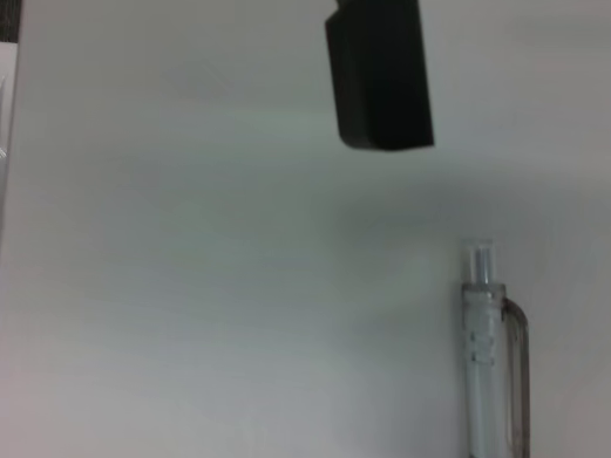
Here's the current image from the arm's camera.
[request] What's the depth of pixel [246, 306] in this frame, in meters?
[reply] Roughly 0.185 m.
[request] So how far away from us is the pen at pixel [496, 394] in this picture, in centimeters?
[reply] Roughly 18.0 cm.
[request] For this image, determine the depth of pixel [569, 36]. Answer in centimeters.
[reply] Roughly 18.1 cm.
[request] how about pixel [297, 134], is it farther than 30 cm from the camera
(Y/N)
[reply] N.
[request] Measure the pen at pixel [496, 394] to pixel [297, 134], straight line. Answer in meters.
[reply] Roughly 0.084 m.
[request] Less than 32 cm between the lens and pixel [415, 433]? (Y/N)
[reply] Y.
